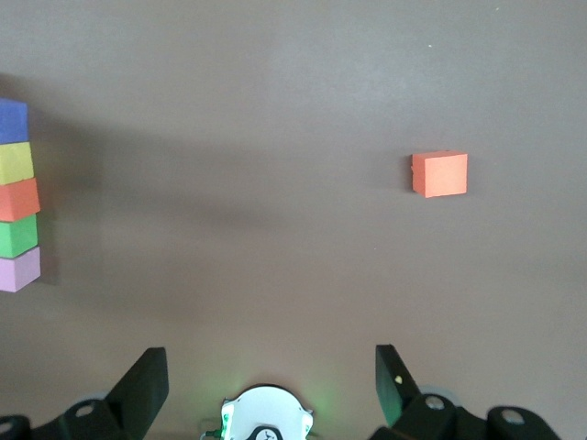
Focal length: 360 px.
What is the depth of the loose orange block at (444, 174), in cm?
51.7
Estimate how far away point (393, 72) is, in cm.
53.3
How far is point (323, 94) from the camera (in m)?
0.544
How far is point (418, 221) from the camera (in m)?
0.605
